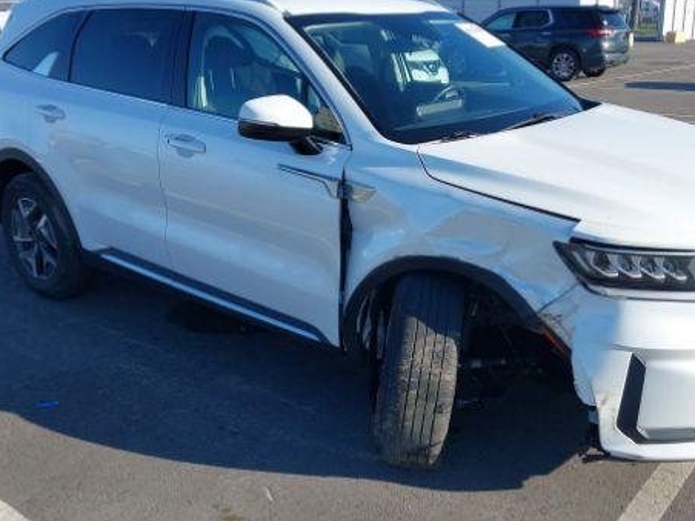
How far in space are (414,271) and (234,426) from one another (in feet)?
3.87

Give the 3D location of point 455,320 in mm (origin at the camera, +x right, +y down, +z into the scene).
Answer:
(401, 221, 2894)

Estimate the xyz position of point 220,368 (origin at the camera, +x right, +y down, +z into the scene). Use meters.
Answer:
(-0.65, 0.55, 4.11)

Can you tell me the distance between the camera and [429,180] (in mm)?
2879

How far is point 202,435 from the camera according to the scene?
11.5 feet

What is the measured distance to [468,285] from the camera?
9.68ft

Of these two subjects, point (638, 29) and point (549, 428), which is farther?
point (638, 29)

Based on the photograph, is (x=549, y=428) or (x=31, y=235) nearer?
(x=549, y=428)

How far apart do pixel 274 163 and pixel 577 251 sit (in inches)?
54.3

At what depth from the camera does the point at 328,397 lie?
3.77 m

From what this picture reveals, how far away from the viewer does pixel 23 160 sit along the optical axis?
478 cm

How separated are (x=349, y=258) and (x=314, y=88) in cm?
74

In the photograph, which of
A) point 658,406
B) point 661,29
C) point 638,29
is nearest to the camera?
point 658,406

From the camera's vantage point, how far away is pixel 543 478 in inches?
122

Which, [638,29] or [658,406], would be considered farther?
[638,29]

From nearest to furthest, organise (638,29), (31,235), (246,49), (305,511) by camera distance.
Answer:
(305,511), (246,49), (31,235), (638,29)

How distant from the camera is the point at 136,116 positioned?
4002 millimetres

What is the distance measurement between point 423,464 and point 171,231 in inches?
68.0

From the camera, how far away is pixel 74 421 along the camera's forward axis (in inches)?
144

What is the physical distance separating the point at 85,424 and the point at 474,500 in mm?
1779

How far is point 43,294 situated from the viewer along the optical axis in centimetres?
508

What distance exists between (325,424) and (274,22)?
1.79m

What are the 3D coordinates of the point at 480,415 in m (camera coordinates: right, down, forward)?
(0.60, 0.71, 3.56)
